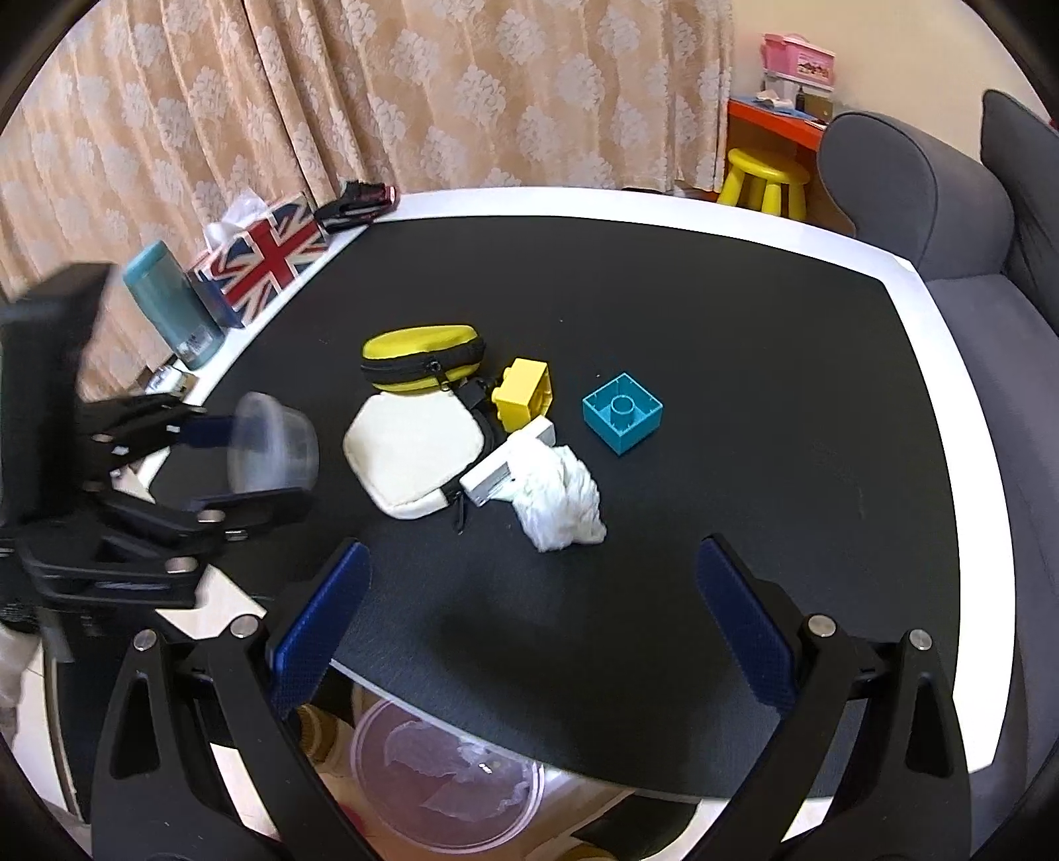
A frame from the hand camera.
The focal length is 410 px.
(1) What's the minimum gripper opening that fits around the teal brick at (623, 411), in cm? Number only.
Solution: 3.8
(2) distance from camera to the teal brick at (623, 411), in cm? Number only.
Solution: 22.3
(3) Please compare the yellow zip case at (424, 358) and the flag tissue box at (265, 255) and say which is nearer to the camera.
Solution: yellow zip case
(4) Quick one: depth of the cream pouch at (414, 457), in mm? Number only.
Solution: 217
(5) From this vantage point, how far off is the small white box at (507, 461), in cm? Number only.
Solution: 20.6
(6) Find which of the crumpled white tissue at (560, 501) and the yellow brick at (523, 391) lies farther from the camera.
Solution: yellow brick
